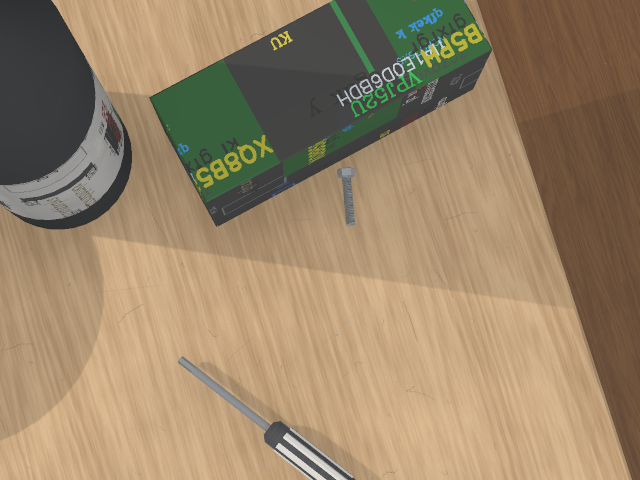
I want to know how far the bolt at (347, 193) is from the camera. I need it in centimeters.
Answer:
86.6 cm
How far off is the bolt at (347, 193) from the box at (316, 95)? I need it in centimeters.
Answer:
9.7 cm
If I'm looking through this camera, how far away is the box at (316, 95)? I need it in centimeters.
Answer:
78.5 cm
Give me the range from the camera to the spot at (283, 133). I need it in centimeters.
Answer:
78.2 cm
